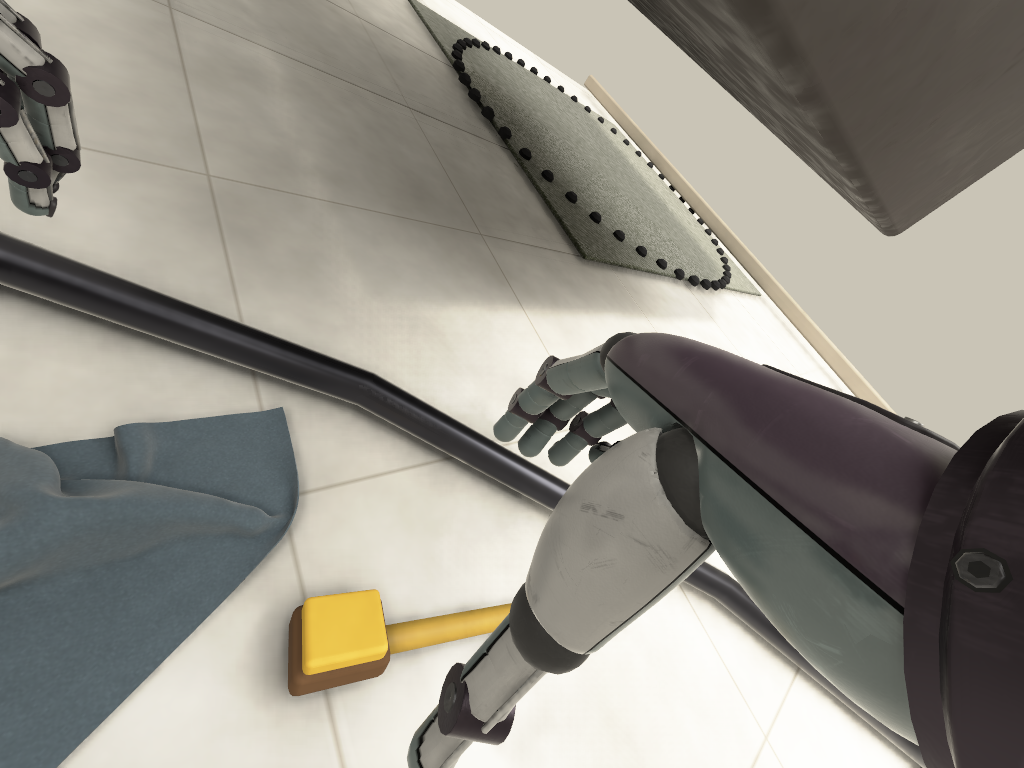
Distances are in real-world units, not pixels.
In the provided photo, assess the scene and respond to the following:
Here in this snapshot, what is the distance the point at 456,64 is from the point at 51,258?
1233mm

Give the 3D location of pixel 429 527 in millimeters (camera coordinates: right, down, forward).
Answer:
(-76, 133, 373)

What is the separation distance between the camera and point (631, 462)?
8.2 centimetres

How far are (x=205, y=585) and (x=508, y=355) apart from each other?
41.0 centimetres

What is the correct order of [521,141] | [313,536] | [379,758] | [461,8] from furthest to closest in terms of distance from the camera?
[461,8]
[521,141]
[313,536]
[379,758]

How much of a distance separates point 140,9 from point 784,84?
2.750ft

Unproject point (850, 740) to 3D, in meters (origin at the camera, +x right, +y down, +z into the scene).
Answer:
(0.431, 0.454, 0.514)

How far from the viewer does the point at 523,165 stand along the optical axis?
1.03 metres

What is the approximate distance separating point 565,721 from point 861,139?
1.993 ft

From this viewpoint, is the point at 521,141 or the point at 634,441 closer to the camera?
the point at 634,441

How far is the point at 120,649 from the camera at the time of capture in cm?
23.2

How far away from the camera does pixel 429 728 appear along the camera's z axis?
12.1cm

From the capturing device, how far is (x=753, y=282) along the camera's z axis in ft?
6.16

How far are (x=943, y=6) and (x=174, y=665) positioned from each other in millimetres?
674

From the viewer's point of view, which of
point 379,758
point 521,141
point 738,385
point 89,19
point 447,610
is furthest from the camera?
point 521,141

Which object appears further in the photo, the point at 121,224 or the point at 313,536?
the point at 121,224

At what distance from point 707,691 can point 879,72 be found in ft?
1.96

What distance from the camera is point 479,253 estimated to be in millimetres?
697

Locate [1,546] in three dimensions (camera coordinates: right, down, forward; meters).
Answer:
(-0.264, 0.084, 0.209)

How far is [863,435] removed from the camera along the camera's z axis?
59mm

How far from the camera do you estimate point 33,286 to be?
0.960ft

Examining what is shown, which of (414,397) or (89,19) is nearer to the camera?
(414,397)

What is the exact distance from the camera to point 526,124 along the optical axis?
1.25 m
